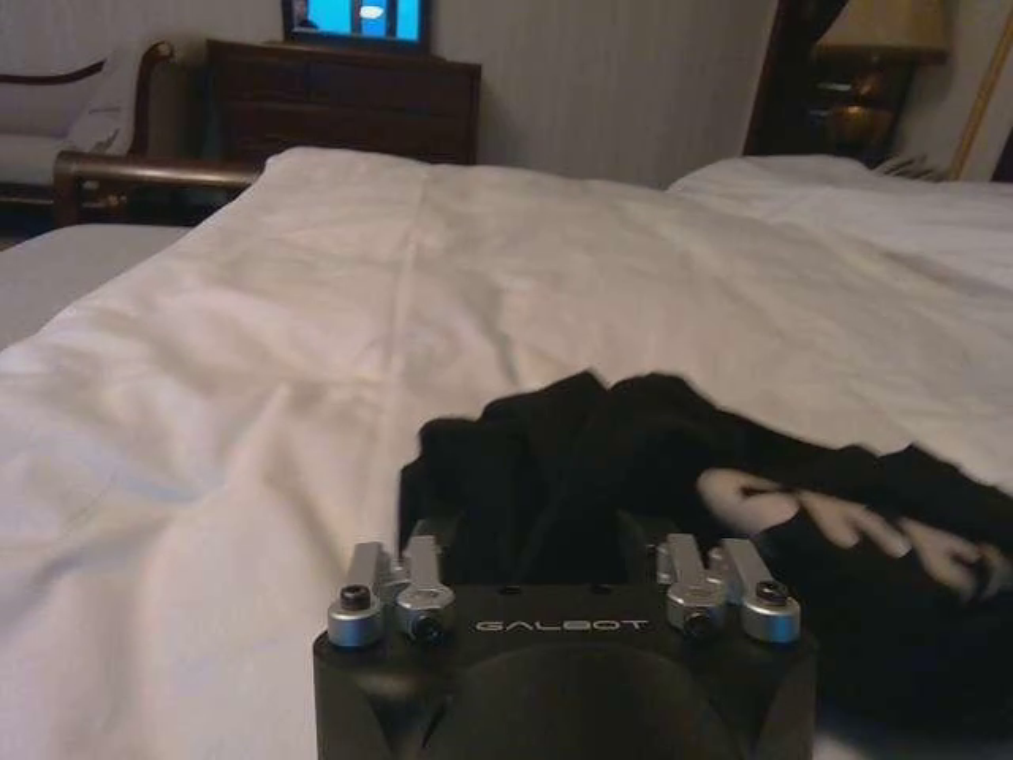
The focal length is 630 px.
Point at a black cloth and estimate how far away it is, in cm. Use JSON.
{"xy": [641, 447], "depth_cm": 24.3}
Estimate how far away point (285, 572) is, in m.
0.262
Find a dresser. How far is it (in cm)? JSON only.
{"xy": [282, 95], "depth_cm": 262.5}
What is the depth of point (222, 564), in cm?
26.6
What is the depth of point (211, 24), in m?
2.858
